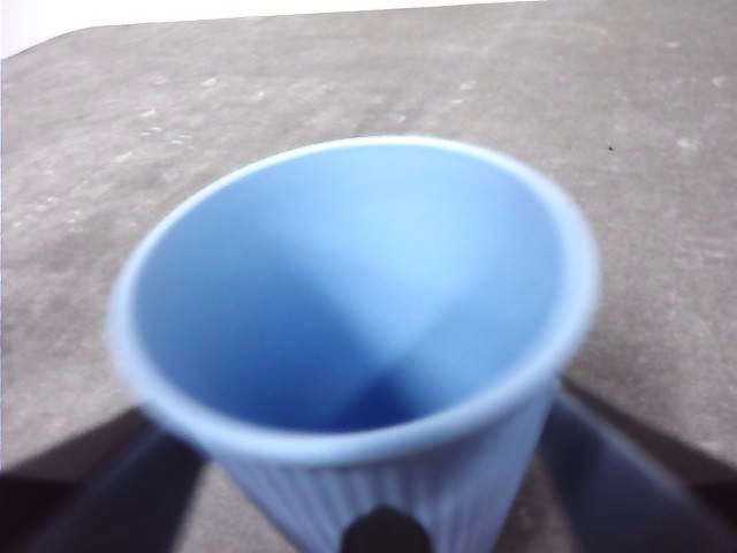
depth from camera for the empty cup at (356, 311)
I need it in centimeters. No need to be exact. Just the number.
14
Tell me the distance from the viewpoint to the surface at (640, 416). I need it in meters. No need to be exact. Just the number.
0.17
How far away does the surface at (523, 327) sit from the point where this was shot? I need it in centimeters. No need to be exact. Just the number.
10
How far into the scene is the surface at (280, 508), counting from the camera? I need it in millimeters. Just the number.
89
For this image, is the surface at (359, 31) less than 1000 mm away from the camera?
Yep
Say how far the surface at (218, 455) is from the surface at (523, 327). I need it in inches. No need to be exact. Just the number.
2
